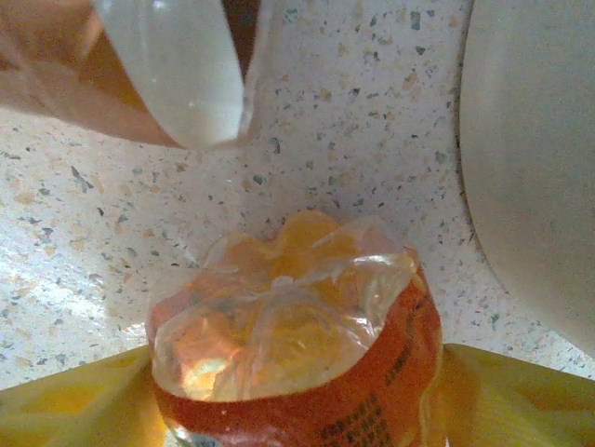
the camera and the point at (x=197, y=220) less than 5 centimetres apart? Yes or no? -> no
the camera and the point at (x=309, y=291) less than 10 centimetres apart? Yes or no? -> yes
the camera and the point at (x=538, y=153) less than 6.5 centimetres apart? Yes or no? -> no
the camera and the point at (x=575, y=240) less than 3.6 centimetres apart? Yes or no? -> no
the camera and the point at (x=131, y=327) less than 8 centimetres apart? Yes or no? -> no
